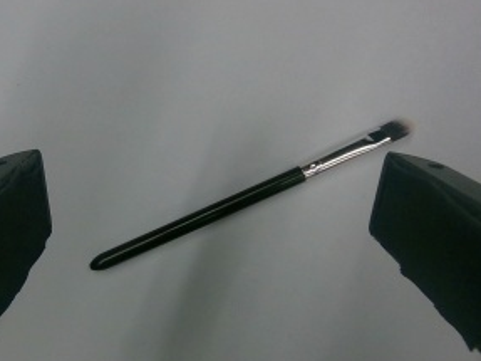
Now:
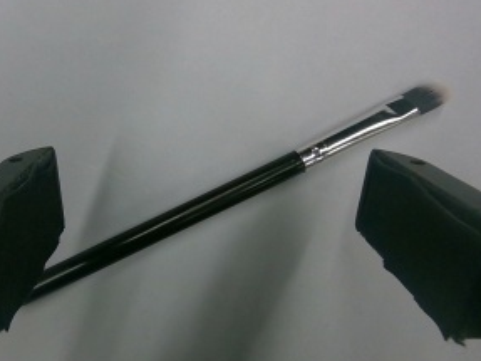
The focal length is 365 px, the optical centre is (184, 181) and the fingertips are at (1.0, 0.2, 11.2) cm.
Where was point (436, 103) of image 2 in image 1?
[403, 134]
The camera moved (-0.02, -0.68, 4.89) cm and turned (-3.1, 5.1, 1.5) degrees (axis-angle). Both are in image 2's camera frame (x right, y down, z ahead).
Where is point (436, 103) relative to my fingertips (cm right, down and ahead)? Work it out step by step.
Same point in image 1: (403, 134)
Lens distortion: small
Without the rotation = (403, 134) rotated by (3.1, -5.1, -1.5) degrees = (361, 111)
Shift in x = 361 - 436 = -75 px
Pixels from centre = 361 - 184 = 177 px
Depth = (focal length * move right - pixels from centre * move ahead) / shift = (365 * (-0.02) - 177 * 4.89) / (-75) = (-7.3 - 865.53) / (-75) = -872.83 / (-75) = 11.6 cm
Right of the camera = (x - centre x) * depth / focal length = (436 - 184) * 11.6 / 365 = 8.0 cm
Down from the camera = (y - centre y) * depth / focal length = (103 - 181) * 11.6 / 365 = -2.5 cm
Offset = (right, down, depth) - fingertips = (8.0, -2.5, 11.6) - (1.0, 0.2, 11.2) = (7.0, -2.7, 0.4) cm
Would closing now pinch that exact spot? no
